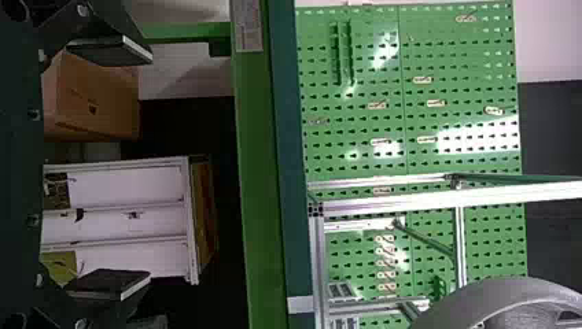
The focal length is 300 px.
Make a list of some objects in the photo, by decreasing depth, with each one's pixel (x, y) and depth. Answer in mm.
- green pegboard: [430, 88], 1233 mm
- green metal rack: [357, 92], 1220 mm
- cardboard box: [206, 225], 961 mm
- white metal cabinet: [129, 214], 826 mm
- cardboard box: [84, 100], 777 mm
- aluminum profile frame: [468, 189], 388 mm
- gray curved plastic object: [472, 305], 258 mm

